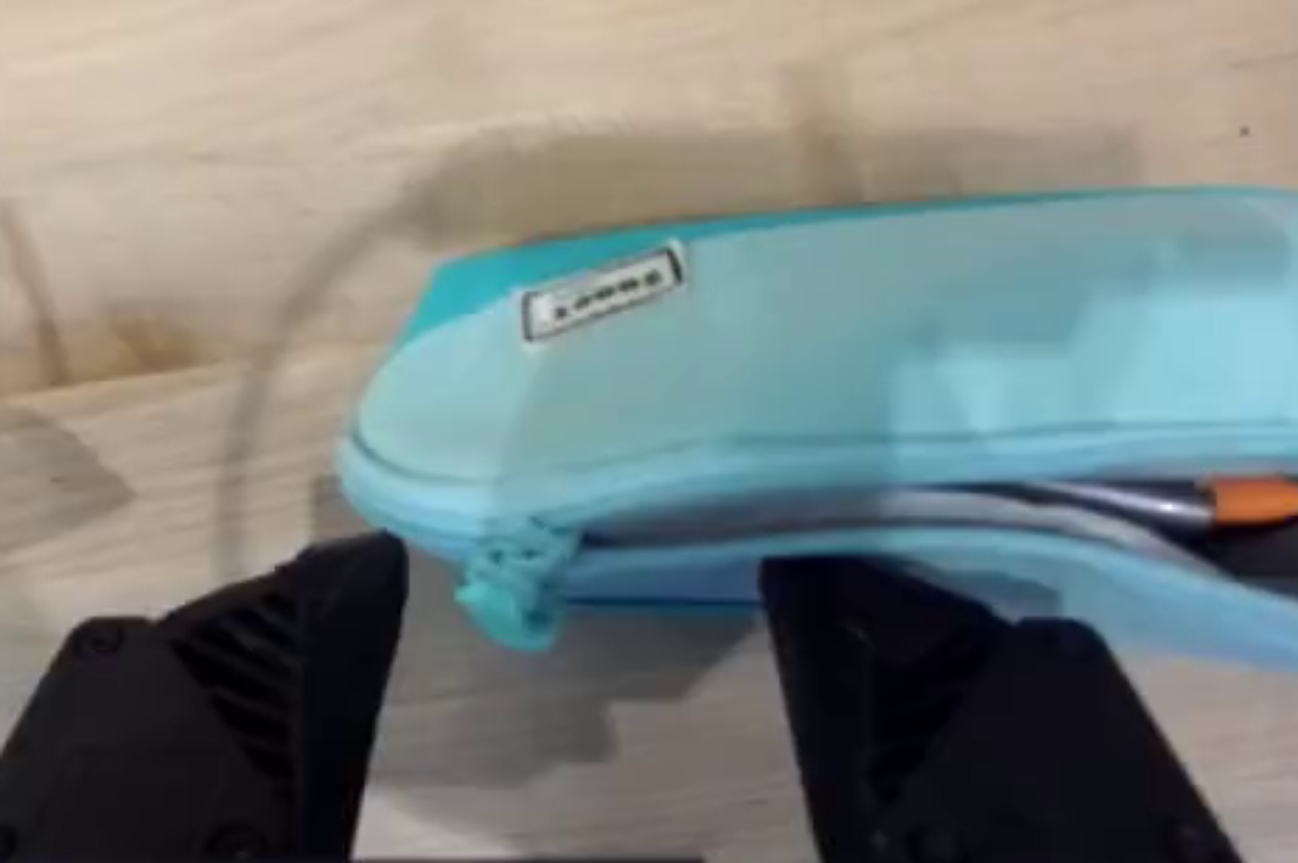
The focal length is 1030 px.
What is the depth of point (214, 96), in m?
0.237
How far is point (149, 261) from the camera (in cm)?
24.5
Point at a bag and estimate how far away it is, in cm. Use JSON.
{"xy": [674, 402], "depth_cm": 19.5}
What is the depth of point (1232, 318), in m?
0.186
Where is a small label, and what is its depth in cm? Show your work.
Location: (595, 295)
Opposite edges: (525, 320), (681, 265)
Size in pixels = √((681 − 525)² + (320 − 265)²) = 165 px
Physical size ≈ 3.4 cm
Distance from the camera = focal length × physical size / size in pixels = 1030 × 3.4 / 165 = 21.2 cm
